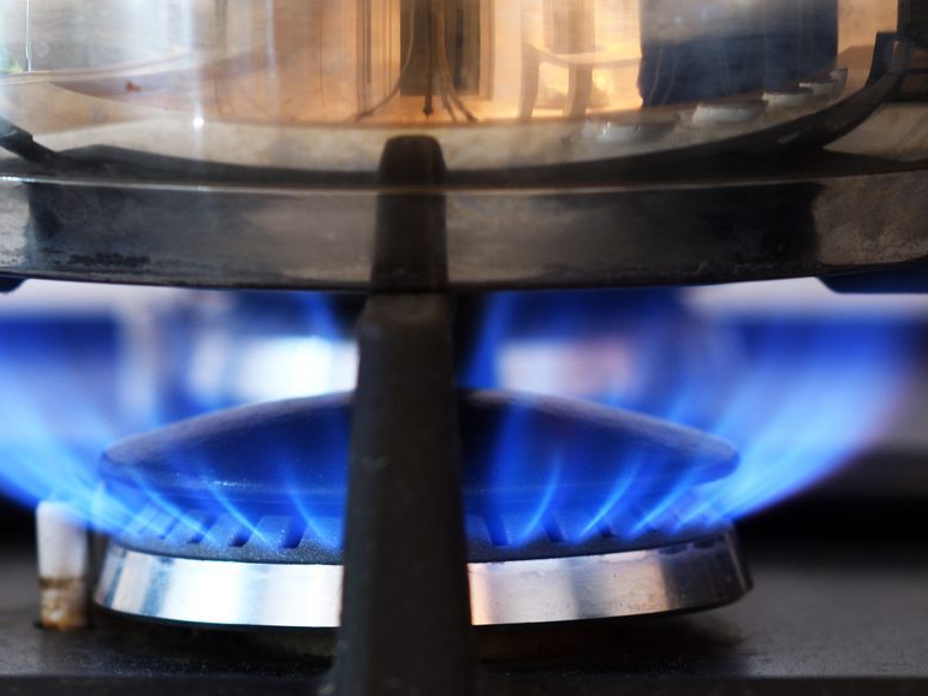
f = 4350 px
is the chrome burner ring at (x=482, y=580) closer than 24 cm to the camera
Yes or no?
No.

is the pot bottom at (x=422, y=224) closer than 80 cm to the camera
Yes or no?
Yes.

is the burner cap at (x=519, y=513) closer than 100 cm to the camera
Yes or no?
Yes.

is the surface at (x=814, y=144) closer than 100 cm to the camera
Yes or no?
Yes.

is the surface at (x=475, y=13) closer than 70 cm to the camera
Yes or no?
Yes.

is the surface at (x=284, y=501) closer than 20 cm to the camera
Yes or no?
No.

